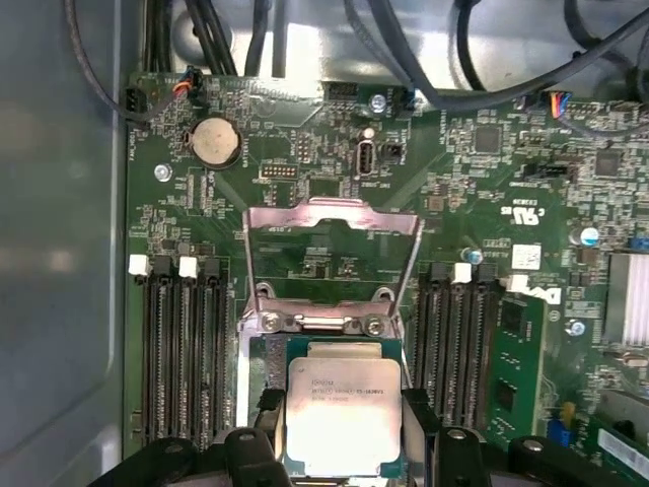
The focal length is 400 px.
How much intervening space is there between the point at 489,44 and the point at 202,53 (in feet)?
0.46

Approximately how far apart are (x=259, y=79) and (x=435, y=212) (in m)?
0.10

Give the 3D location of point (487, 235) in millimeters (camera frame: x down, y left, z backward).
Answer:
(-6, -77, -187)

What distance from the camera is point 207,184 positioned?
0.593 ft

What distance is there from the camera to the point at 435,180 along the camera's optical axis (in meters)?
0.18

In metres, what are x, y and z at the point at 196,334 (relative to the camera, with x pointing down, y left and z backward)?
(0.039, 0.057, -0.182)

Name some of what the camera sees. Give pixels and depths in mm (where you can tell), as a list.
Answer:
- cpu (340, 401): 149 mm
- round battery (216, 140): 173 mm
- cover (335, 213)

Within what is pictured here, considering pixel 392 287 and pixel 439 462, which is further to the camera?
pixel 392 287

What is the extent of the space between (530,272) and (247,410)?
147 mm

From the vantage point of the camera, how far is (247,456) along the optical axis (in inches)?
3.85

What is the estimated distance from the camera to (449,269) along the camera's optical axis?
0.18m

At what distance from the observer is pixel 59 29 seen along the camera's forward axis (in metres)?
0.13

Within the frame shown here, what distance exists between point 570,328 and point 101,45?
0.24 metres

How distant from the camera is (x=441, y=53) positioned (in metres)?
0.19

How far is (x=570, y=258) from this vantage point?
0.19m

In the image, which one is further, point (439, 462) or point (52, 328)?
point (52, 328)

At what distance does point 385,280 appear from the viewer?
0.19 meters
